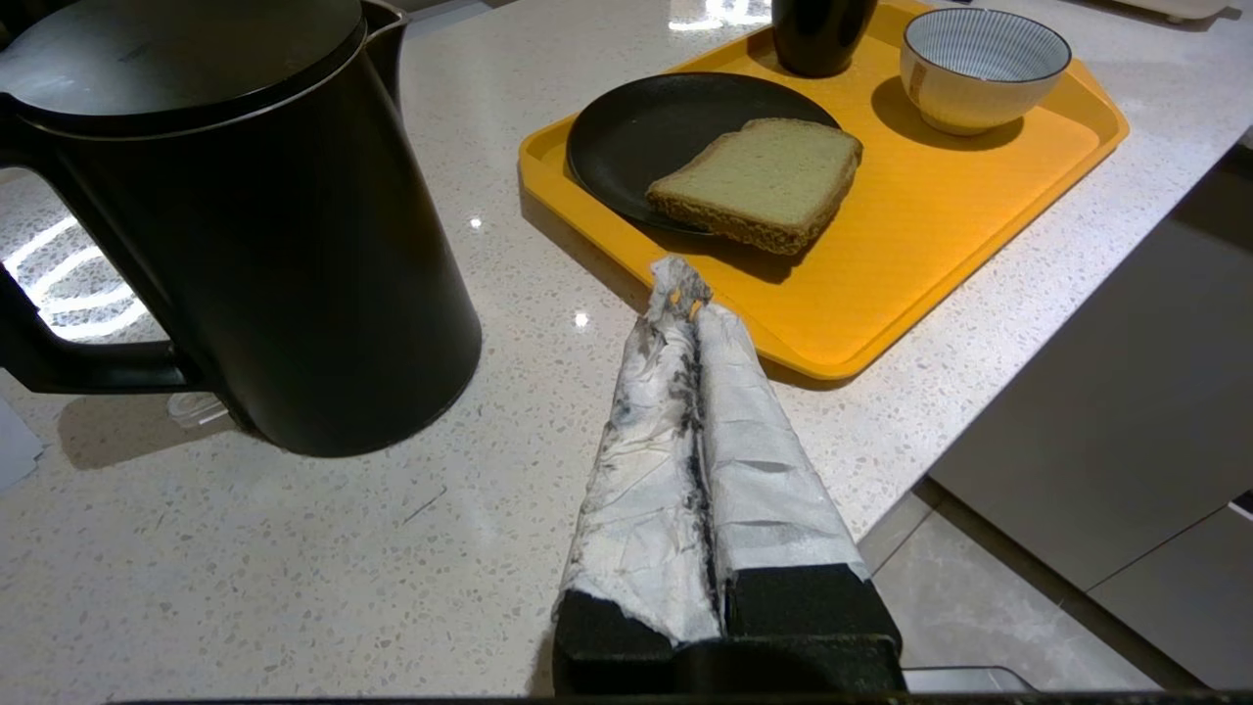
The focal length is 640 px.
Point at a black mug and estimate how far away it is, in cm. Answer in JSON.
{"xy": [817, 34], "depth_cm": 51.8}
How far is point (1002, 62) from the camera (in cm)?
49.2
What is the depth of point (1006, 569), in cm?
111.2
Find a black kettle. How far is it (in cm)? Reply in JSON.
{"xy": [236, 215], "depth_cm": 21.8}
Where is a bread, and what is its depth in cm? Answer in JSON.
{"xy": [759, 181], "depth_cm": 40.1}
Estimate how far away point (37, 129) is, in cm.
19.5
